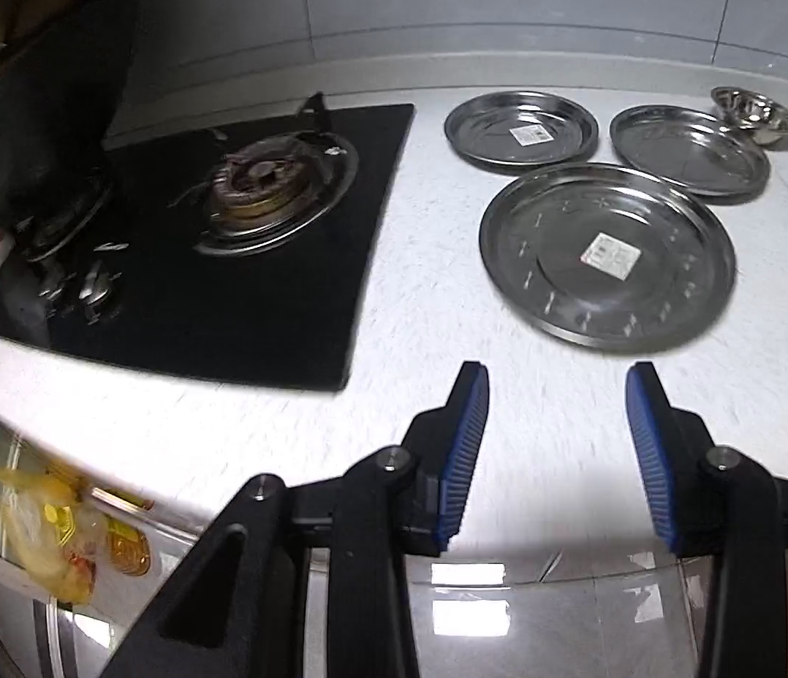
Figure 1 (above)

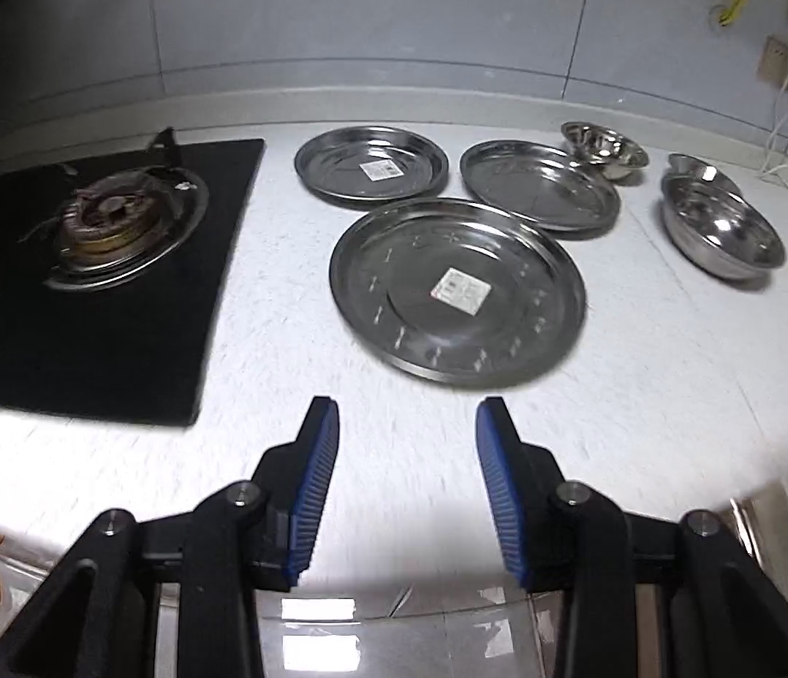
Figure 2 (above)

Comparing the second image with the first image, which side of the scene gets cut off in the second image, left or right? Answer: left
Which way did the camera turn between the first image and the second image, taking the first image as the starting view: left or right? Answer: right
